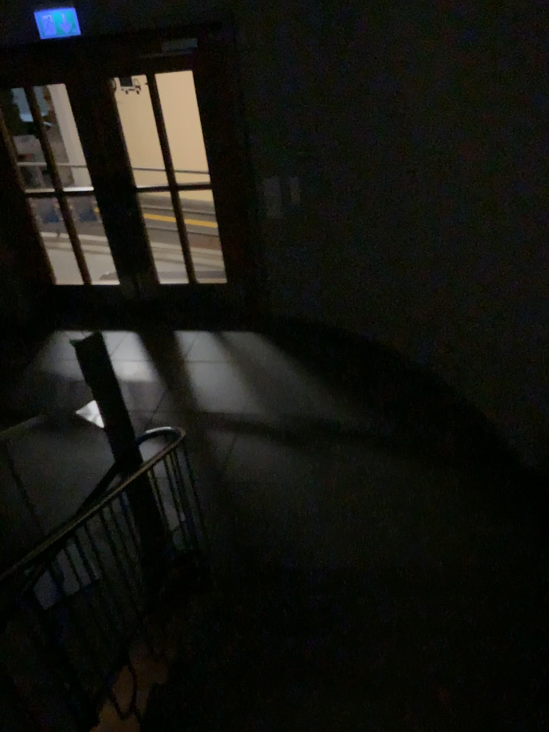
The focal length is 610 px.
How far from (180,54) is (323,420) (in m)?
2.91

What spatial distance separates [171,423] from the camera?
4.39 m

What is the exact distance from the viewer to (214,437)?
14.0 feet

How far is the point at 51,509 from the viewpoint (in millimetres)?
3873

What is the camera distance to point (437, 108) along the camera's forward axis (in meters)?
3.52

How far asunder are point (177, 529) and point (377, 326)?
231cm

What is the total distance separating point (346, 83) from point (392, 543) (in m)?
2.89

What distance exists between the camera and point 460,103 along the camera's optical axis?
335 cm

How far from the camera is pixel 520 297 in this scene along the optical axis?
3.38 metres

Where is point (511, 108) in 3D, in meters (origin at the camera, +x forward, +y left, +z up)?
(3.02, -1.17, 1.23)

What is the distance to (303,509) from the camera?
3635 millimetres

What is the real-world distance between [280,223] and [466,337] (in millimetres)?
1840

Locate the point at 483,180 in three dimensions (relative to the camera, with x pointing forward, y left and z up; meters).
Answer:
(3.38, -1.16, 0.98)

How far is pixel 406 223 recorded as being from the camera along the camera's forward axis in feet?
13.6

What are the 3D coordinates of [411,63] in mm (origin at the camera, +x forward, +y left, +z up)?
(3576, -806, 1717)

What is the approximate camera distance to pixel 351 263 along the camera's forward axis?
478cm

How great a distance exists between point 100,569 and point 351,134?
3171mm
